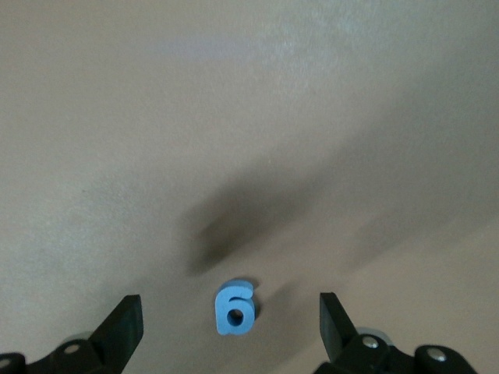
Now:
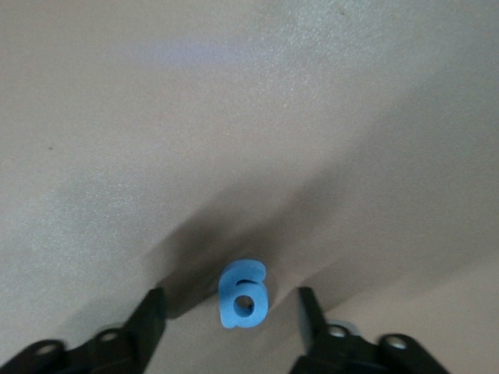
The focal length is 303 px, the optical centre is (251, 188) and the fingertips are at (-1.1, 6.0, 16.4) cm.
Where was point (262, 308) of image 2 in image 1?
[250, 318]
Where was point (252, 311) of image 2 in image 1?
[241, 321]
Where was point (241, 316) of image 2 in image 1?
[233, 325]
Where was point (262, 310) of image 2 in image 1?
[250, 320]
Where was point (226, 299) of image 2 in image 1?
[221, 312]
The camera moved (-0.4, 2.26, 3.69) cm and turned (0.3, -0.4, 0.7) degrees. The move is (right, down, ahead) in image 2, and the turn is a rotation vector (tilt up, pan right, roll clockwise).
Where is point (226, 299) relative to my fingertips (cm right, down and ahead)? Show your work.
Match in image 1: (221, 312)
Lens distortion: small
Without the rotation = (221, 312) rotated by (-0.3, 0.4, -0.7) degrees = (225, 314)
Parallax in y = 314 − 299 = 15 px
Pixels from centre = 314 − 188 = 126 px
Depth = (focal length × move down − pixels from centre × move ahead) ÷ parallax = (303 × 2.26 − 126 × 3.69) ÷ 15 = (684.78 − 464.94) ÷ 15 = 219.84 ÷ 15 = 14.7 cm
Right of the camera = (x − centre x) × depth ÷ focal length = (226 − 251) × 14.7 ÷ 303 = -1.2 cm
Down from the camera = (y − centre y) × depth ÷ focal length = (299 − 188) × 14.7 ÷ 303 = 5.4 cm
Offset = (right, down, depth) − fingertips = (-1.2, 5.4, 14.7) − (-1.1, 6.0, 16.4) = (-0.1, -0.6, -1.7) cm
Between the fingers? yes
